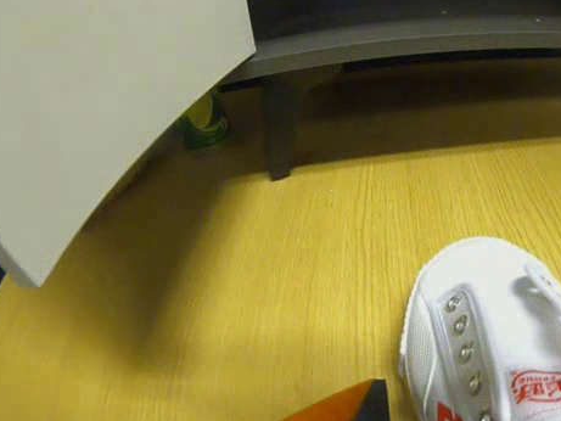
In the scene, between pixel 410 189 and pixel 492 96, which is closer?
pixel 410 189

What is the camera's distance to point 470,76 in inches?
17.92

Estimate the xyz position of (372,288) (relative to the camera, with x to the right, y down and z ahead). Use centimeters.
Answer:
(5.5, 5.6, 23.3)

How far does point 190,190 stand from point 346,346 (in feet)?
0.84

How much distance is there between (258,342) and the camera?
0.23m

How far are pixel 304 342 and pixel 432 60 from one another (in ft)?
1.68

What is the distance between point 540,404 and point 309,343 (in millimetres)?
142

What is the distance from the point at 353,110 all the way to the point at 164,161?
0.24 meters

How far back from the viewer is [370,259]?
10.00 inches

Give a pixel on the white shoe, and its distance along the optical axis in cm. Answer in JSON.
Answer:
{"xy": [510, 394], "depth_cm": 10.0}

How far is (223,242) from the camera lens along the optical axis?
0.32 meters

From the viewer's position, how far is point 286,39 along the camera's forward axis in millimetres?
315

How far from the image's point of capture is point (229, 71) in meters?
0.25

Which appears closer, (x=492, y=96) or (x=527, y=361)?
(x=527, y=361)

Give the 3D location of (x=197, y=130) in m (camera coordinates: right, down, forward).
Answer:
(-0.104, -0.102, 0.451)

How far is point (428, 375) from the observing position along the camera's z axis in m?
0.14

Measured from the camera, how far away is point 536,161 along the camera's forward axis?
0.28m

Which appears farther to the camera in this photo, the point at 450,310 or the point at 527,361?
the point at 450,310
